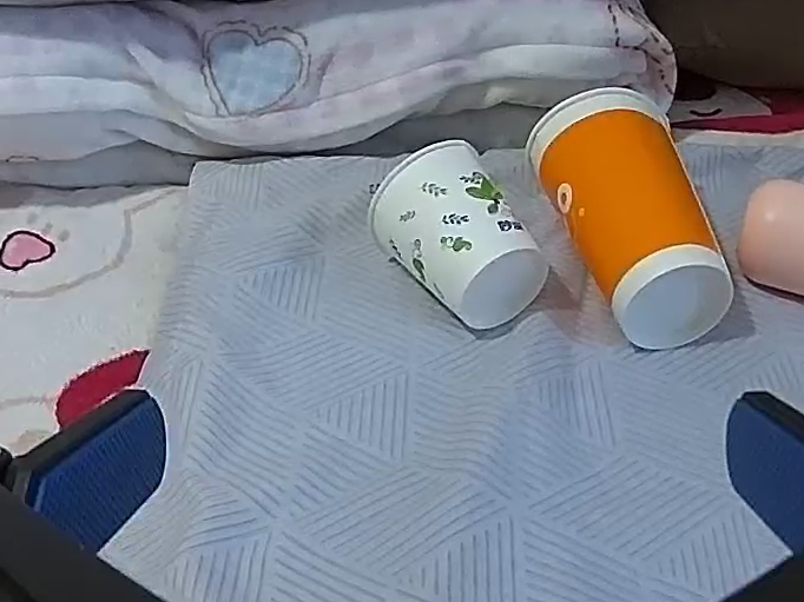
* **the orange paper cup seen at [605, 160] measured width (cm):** 7
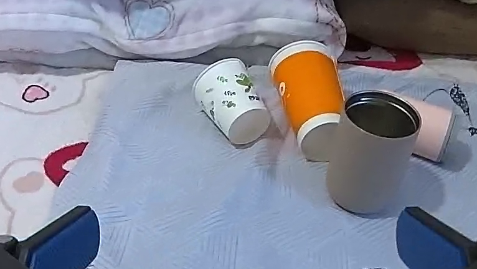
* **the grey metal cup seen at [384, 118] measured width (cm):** 7
